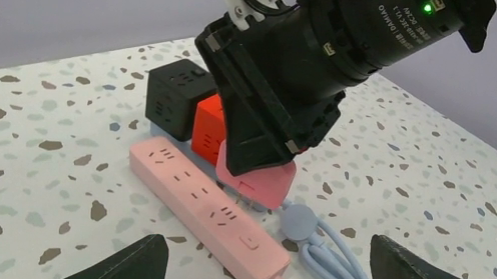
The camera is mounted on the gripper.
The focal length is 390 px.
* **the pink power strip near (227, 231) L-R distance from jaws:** Left 46 mm
